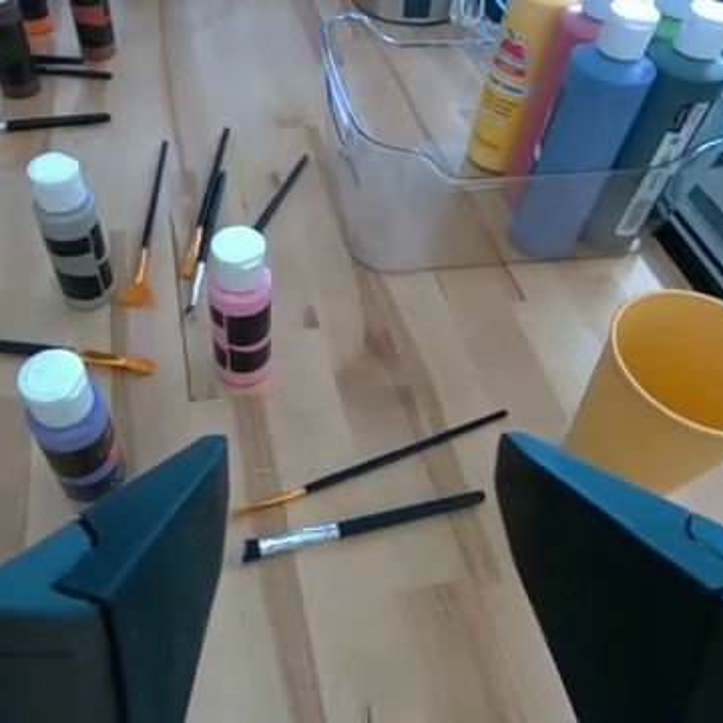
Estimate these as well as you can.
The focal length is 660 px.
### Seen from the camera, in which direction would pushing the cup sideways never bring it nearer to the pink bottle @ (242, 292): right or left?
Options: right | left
right

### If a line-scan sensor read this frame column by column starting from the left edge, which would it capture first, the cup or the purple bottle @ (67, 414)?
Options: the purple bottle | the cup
the purple bottle

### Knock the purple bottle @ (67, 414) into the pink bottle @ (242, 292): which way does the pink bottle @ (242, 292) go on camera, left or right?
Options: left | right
right

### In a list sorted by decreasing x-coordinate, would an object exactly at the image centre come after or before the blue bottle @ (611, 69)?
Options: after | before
after

